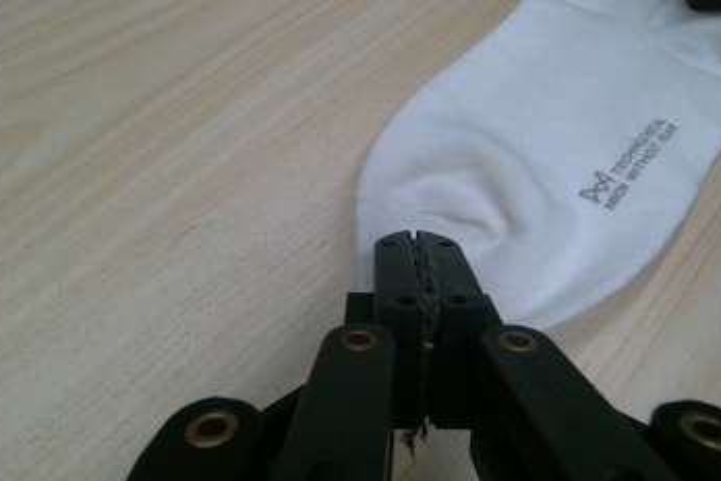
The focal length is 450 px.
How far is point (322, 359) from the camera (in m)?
0.064
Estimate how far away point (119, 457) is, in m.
0.096
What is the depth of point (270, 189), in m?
0.127
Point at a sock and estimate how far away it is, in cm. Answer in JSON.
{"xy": [541, 158], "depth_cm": 12.1}
